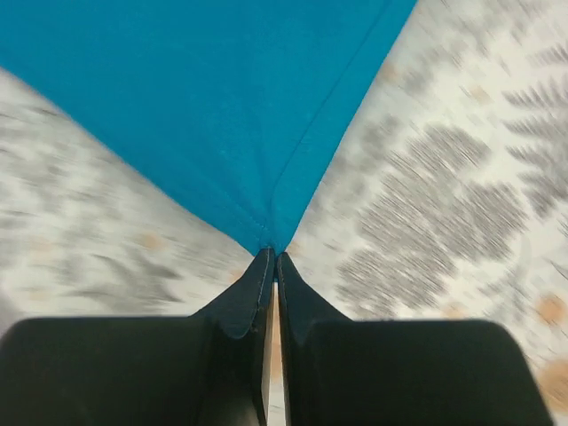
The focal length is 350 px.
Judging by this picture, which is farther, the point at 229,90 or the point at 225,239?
the point at 225,239

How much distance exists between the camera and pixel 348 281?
25.1cm

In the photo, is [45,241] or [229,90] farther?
[45,241]

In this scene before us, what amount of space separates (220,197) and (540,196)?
0.722 ft

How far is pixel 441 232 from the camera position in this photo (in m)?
0.244

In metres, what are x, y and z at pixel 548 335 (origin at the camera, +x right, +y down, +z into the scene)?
(0.190, 0.084, 0.241)

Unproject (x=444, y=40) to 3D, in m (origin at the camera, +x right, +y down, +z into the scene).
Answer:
(0.115, -0.121, 0.237)

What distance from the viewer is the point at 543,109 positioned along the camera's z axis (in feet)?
0.767

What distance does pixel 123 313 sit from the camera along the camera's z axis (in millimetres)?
268

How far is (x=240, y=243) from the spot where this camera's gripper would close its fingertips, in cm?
9.7

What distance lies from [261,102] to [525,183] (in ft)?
0.621

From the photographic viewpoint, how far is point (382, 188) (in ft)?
0.806

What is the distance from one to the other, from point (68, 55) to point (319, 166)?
18.6 centimetres

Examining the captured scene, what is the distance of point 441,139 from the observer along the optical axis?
0.789 ft

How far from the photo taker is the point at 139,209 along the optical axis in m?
0.262

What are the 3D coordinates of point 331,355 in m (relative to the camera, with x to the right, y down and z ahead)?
(0.005, 0.012, 0.031)

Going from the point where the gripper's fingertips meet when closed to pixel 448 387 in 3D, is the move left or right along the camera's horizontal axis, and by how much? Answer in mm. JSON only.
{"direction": "right", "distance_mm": 16}

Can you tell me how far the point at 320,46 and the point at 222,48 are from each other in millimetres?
65

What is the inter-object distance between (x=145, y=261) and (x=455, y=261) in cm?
22.6

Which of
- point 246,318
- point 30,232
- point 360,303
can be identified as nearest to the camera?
point 246,318

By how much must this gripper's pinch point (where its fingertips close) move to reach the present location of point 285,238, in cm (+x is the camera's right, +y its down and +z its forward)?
(0.7, -0.2, 9.7)

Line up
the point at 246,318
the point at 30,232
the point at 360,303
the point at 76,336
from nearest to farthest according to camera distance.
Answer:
the point at 76,336
the point at 246,318
the point at 360,303
the point at 30,232

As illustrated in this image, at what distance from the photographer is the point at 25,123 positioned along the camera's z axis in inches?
10.51

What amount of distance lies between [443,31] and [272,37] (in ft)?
0.388

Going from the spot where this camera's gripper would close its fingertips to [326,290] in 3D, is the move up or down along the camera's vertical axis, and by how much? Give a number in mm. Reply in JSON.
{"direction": "down", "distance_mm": 36}

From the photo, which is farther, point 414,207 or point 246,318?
point 414,207

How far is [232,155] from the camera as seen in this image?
234mm
